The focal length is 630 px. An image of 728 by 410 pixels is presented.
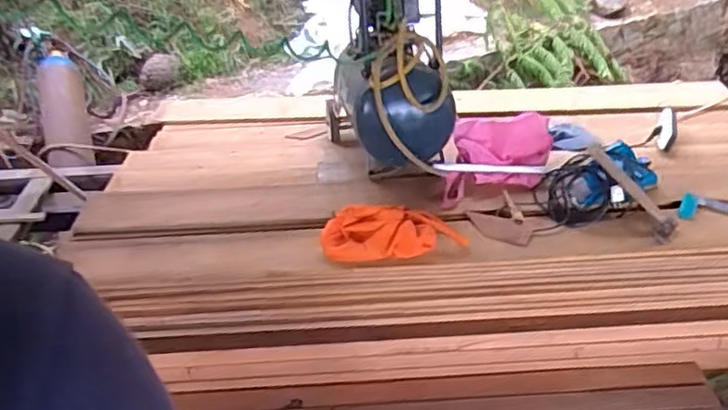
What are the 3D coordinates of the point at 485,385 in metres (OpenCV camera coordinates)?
(0.321, 0.475, 1.620)

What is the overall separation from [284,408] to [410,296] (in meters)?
0.437

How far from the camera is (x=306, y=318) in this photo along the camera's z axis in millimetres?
1678

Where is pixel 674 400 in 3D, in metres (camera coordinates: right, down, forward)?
(0.788, 0.496, 1.540)

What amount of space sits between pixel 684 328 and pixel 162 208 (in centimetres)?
152.5

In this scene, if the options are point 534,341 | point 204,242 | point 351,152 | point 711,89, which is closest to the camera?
point 534,341

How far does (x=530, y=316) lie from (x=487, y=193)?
382 millimetres

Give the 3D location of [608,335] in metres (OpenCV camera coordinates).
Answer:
(0.648, 0.346, 1.623)

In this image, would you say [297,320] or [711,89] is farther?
[711,89]

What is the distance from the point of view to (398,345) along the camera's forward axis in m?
1.645

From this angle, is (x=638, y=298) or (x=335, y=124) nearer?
(x=638, y=298)

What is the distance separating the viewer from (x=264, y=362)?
1672 millimetres

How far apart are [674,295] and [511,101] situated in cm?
118.9

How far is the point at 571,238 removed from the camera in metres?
1.649

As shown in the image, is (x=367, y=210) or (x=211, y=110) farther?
(x=211, y=110)

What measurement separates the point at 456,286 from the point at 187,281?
0.702 meters

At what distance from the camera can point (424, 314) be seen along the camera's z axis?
1.678 metres

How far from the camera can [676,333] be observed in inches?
64.36

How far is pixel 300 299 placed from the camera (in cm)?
165.4

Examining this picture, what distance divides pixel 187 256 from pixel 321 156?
2.040 ft

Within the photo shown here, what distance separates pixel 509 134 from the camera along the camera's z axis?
188.2 cm

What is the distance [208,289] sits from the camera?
1.648 meters

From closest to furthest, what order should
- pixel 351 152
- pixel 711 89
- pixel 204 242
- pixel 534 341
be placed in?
pixel 534 341 < pixel 204 242 < pixel 351 152 < pixel 711 89
